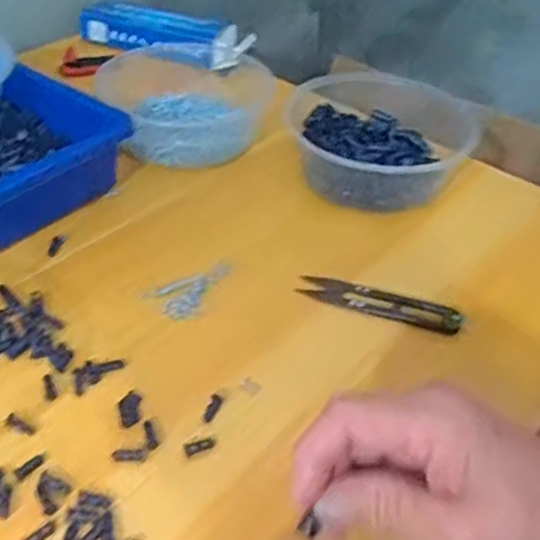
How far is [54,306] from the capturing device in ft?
1.498

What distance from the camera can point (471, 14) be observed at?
964 mm

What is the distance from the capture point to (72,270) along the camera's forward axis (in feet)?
1.591

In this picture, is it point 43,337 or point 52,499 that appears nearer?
point 52,499

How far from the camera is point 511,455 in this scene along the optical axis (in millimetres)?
262

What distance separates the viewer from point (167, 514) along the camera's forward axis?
13.97 inches

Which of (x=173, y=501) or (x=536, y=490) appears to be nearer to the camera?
(x=536, y=490)

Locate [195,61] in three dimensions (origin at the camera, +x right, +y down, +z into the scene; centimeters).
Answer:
(-7.3, -20.4, 70.6)

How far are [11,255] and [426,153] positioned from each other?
333 millimetres

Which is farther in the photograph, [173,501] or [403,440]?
[173,501]

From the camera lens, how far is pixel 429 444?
26.4cm

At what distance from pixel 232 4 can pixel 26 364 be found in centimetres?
90.2

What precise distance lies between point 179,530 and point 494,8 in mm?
802

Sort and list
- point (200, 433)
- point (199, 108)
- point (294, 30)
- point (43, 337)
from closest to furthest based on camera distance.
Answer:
1. point (200, 433)
2. point (43, 337)
3. point (199, 108)
4. point (294, 30)

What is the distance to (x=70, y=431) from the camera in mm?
386

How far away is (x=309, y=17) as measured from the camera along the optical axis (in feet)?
3.686

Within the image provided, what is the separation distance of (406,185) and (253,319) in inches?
6.54

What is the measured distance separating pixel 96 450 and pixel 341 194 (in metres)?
0.274

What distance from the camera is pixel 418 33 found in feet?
3.444

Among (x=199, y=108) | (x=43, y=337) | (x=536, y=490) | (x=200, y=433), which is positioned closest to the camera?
(x=536, y=490)

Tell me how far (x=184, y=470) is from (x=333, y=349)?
119mm

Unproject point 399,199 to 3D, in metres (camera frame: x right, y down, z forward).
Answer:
(0.095, -0.052, 0.548)

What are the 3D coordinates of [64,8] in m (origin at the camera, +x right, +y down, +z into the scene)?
(-0.367, -0.467, 1.266)
